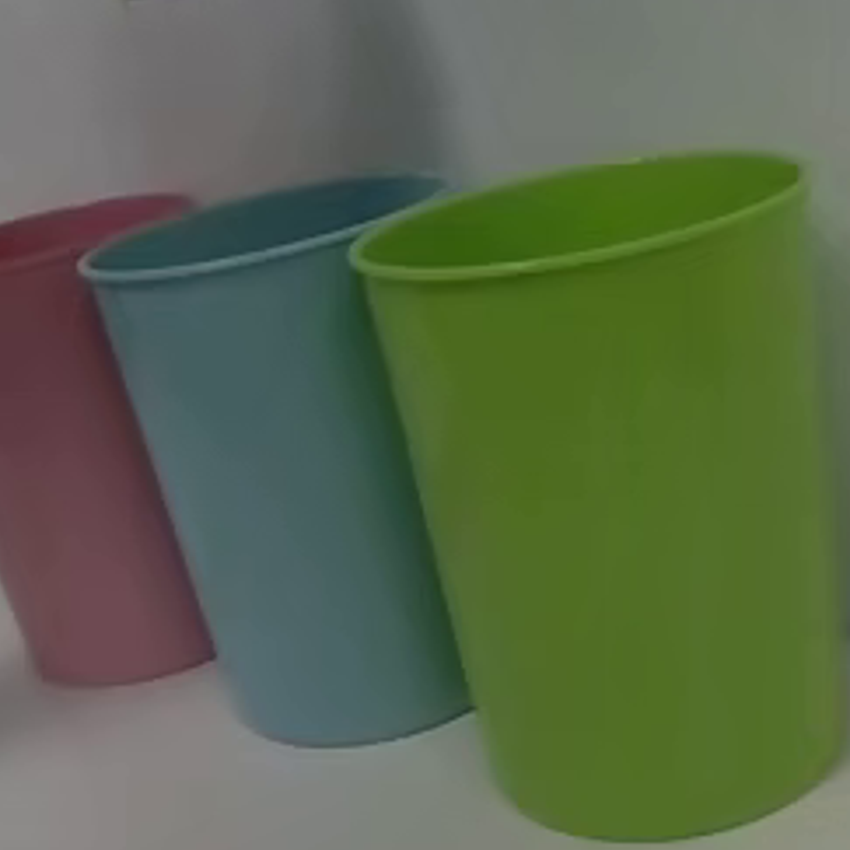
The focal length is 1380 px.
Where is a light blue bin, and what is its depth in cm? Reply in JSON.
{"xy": [257, 383], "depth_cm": 52.9}
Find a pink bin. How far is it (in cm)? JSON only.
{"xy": [19, 372], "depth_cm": 62.2}
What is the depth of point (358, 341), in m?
0.523
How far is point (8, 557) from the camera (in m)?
0.694
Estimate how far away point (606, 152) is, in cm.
60.0
